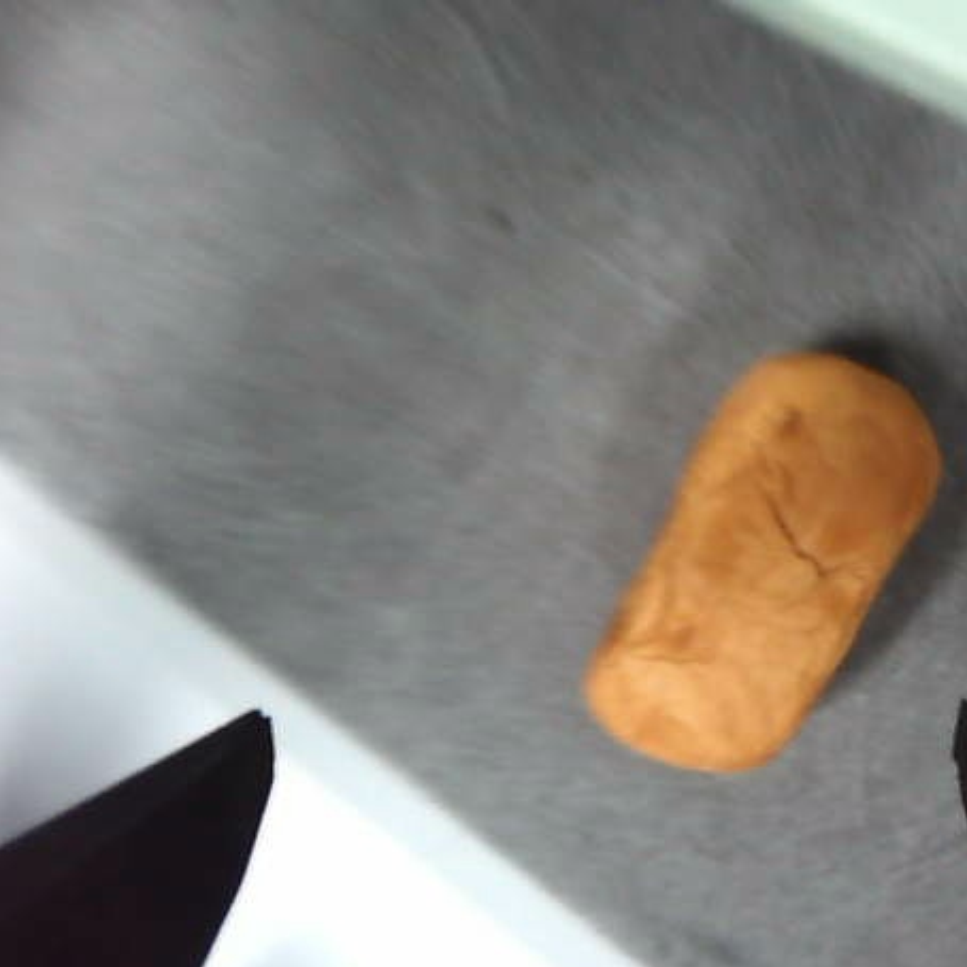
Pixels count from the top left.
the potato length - 89 mm
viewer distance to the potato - 181 mm
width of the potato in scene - 43 mm
